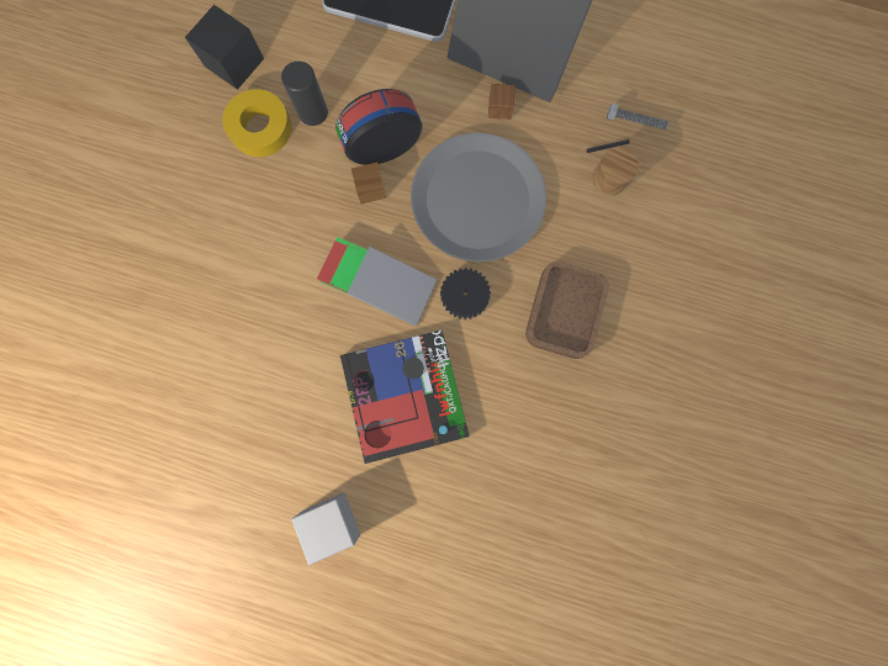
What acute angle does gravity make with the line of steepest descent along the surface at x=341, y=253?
Roughly 90 deg.
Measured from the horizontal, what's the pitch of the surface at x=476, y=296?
Roughly 0 deg.
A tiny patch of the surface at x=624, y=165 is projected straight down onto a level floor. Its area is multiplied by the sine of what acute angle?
Roughly 90 deg.
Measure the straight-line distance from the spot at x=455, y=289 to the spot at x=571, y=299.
Roughly 124mm.
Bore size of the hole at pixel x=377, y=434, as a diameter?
Roughly 28mm.
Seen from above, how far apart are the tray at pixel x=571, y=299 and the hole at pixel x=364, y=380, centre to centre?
Roughly 223mm.
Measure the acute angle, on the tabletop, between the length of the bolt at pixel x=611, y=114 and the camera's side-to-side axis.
Roughly 15 deg.
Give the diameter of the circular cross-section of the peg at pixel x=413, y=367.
Roughly 22mm.
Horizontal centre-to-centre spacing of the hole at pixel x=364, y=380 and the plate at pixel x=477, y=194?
Roughly 232mm.
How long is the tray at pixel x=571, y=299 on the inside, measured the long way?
Roughly 82mm.
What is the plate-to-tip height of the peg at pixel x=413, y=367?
Roughly 8mm.
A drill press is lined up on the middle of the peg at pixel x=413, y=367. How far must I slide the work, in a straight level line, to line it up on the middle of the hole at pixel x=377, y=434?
Roughly 75mm.
